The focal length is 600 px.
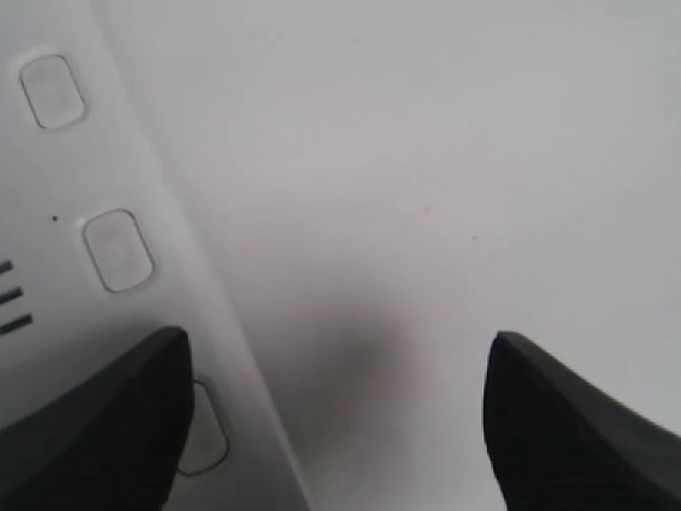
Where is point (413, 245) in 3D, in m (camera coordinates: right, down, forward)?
(0.020, -0.003, 0.163)

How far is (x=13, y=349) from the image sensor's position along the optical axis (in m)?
0.125

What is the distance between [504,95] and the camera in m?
0.173

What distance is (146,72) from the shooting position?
0.161 meters

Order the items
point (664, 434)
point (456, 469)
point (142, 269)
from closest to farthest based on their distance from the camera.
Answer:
point (664, 434)
point (142, 269)
point (456, 469)

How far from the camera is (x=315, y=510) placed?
0.486ft

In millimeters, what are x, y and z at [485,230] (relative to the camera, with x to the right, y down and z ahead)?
(40, -7, 166)

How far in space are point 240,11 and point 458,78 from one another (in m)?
0.065

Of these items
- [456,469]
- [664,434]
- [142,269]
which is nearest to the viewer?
[664,434]

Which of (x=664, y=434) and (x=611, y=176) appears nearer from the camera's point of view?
(x=664, y=434)

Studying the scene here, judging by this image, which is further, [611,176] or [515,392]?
[611,176]

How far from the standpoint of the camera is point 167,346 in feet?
0.347

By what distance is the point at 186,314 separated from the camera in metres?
0.132

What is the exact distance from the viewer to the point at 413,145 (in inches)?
6.59

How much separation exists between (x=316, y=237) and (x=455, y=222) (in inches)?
1.52

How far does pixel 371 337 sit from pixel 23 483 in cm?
10.2

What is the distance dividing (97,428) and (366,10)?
138 mm

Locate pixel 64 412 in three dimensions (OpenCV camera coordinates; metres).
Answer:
(-0.038, 0.021, 0.083)

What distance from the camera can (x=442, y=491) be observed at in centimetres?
15.5

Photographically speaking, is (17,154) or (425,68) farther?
(425,68)

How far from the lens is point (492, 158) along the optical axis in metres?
0.169

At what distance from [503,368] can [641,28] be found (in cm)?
13.5

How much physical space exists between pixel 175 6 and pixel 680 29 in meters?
0.151
